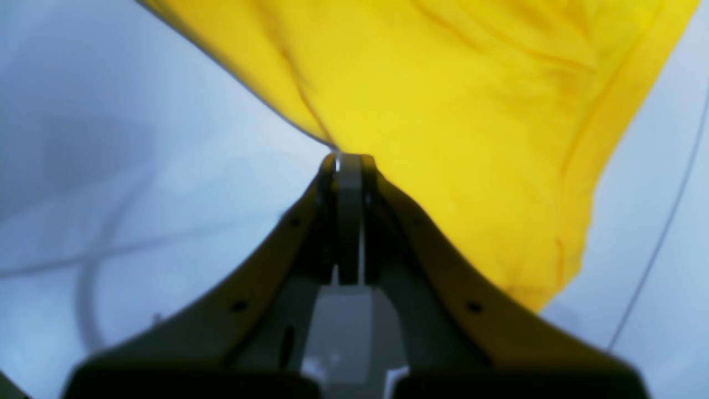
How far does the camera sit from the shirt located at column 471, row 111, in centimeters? Approximately 17 cm
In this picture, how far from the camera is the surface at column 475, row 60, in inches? Approximately 7 in
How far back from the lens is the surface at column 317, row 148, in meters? Approximately 0.17 m
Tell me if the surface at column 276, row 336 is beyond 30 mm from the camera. Yes
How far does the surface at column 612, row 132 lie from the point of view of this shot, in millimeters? Approximately 162 mm
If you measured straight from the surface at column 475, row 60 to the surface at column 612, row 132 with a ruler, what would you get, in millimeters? Approximately 83 mm
